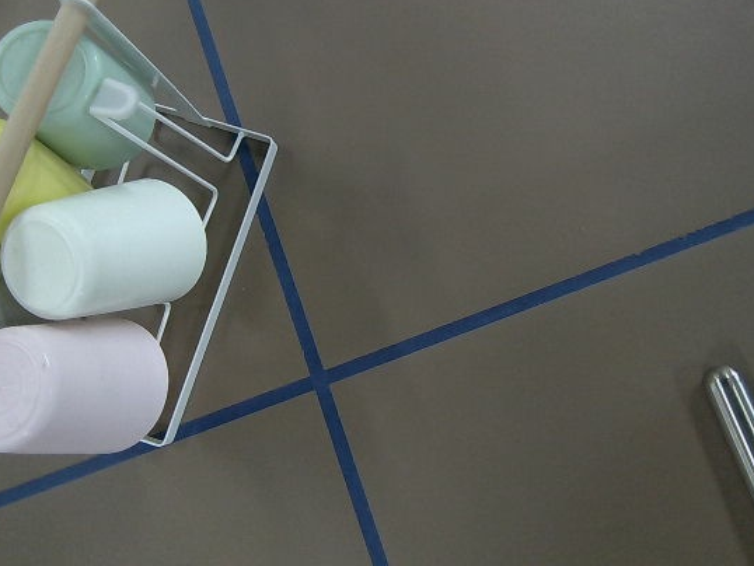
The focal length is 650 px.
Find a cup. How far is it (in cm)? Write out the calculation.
Location: (74, 387)
Edge pixels: (60, 324), (60, 453)
Size in pixels = 453 − 324 = 129 px
Physical size ≈ 6.3 cm
Distance = focal length × physical size / size in pixels = 650 × 6.3 / 129 = 31.7 cm
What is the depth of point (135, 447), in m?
0.45
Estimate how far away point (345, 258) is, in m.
0.46
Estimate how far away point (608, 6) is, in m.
0.48
